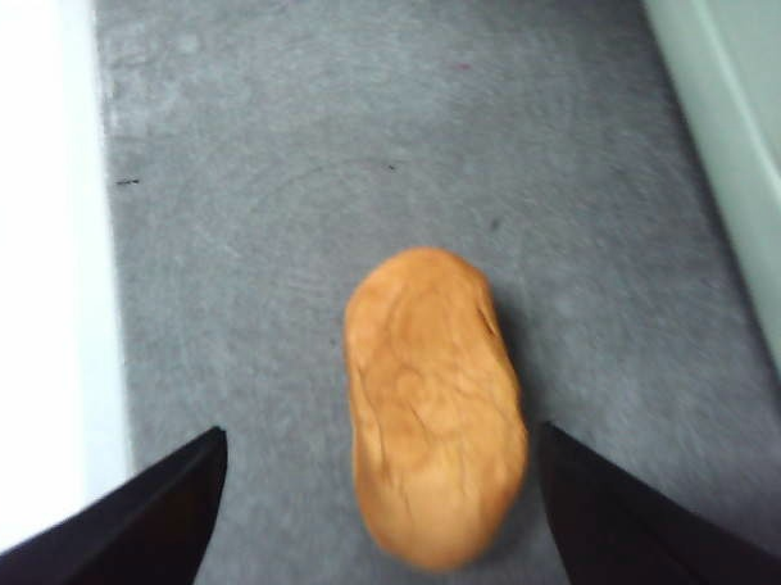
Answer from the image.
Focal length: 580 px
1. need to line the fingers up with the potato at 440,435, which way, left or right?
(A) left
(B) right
(B)
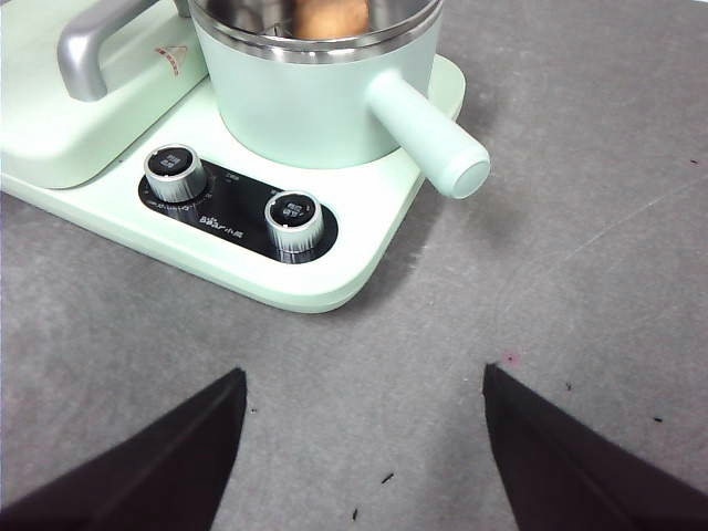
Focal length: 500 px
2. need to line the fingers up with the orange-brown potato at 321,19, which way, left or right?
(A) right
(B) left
(B)
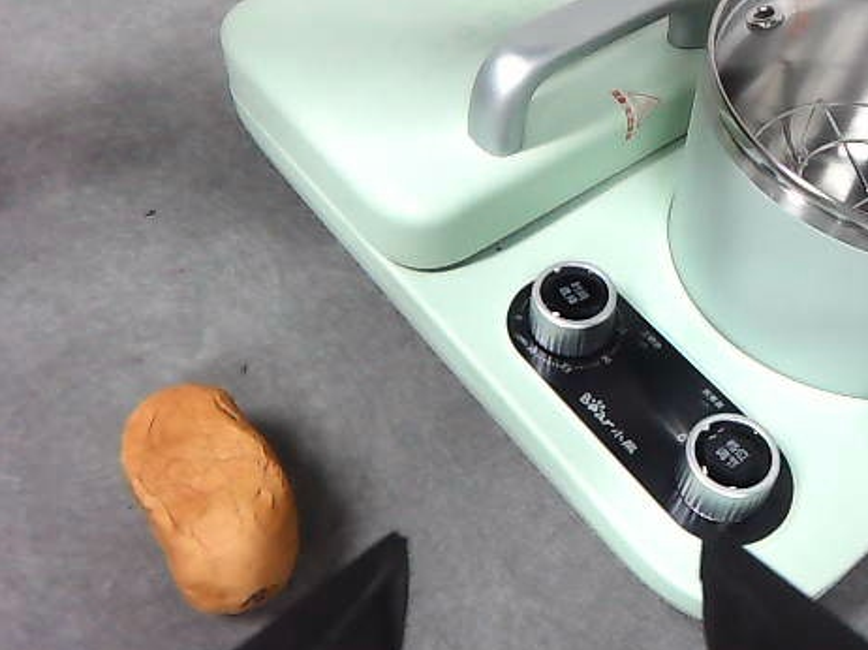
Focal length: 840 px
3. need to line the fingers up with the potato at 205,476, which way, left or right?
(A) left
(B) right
(A)
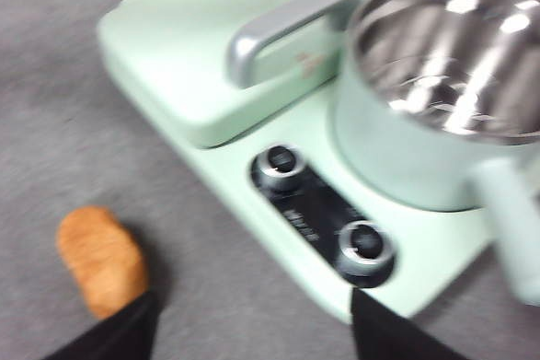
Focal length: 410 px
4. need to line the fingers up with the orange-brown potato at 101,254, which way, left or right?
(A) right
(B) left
(B)
